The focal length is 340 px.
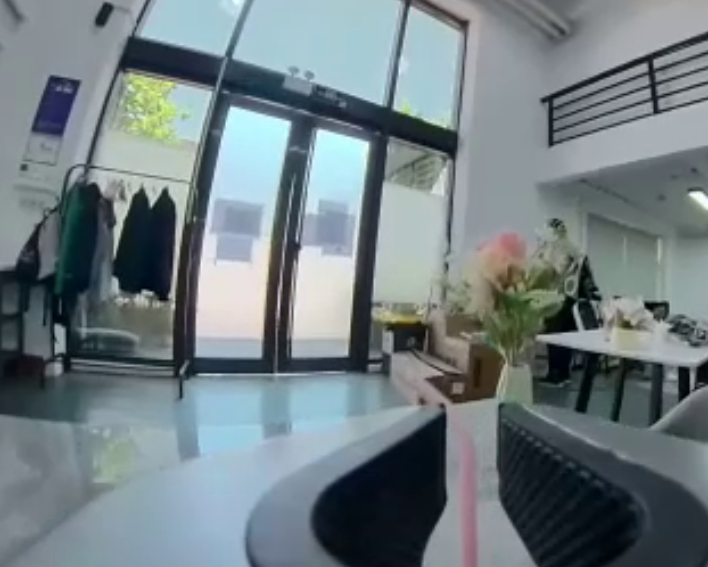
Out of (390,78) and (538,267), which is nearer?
(538,267)

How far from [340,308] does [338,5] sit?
318.1 centimetres

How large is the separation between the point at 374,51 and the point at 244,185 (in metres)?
1.975

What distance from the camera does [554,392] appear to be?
2758mm

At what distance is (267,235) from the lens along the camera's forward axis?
126.44 inches

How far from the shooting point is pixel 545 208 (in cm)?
394.4

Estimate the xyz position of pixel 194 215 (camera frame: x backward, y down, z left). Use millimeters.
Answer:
(-2952, -535, 1351)

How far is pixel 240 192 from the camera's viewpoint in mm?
3097

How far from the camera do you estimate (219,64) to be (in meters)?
2.825

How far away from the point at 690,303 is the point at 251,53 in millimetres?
7710

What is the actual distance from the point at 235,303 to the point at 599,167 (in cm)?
403.4

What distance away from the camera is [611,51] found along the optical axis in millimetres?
2794

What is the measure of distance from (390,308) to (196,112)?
254.4cm

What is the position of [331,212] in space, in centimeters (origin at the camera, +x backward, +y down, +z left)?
(-336.6, -66.8, 23.2)

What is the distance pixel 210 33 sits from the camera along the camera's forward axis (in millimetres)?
2772

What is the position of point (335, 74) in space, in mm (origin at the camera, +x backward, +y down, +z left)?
(-3209, -2072, 297)

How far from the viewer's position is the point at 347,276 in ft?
11.386

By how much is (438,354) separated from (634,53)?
4.124 m

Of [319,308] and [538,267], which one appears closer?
[538,267]

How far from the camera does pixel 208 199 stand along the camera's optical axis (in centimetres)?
299.3
